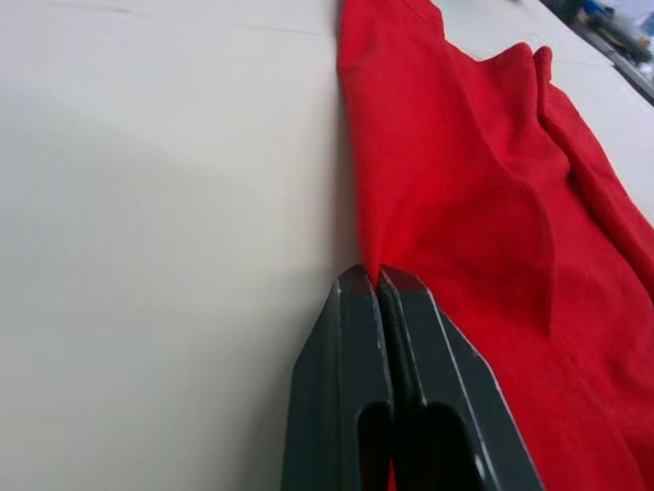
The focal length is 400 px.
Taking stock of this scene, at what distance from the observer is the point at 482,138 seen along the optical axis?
158 millimetres

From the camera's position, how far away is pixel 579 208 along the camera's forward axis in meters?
0.19

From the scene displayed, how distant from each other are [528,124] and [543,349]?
13.6cm

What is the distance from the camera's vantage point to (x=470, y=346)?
2.59 inches

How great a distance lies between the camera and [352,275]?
0.08 meters

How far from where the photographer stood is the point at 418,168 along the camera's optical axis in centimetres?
12.5

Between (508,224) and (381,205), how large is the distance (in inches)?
1.71

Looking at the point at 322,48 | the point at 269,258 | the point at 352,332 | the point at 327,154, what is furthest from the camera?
the point at 322,48

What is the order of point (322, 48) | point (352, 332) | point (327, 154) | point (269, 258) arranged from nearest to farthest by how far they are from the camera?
point (352, 332), point (269, 258), point (327, 154), point (322, 48)

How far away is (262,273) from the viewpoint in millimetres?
98

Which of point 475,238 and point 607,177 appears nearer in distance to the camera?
point 475,238

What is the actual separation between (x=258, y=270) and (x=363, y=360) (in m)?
0.05

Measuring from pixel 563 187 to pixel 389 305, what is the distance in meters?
0.16

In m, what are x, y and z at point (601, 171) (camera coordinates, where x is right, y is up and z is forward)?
(0.139, 0.037, 0.202)

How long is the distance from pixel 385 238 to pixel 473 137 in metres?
0.08

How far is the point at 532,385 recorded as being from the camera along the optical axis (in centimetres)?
9.5

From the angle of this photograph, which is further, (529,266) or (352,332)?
(529,266)

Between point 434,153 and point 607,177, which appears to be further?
point 607,177

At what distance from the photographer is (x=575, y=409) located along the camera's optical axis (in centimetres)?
9.4

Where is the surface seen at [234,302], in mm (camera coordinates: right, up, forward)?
(-21, -13, 91)

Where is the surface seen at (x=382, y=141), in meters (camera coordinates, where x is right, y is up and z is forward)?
(0.017, 0.031, 0.123)

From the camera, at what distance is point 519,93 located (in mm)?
212

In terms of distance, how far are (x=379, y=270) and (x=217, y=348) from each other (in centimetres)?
3.7
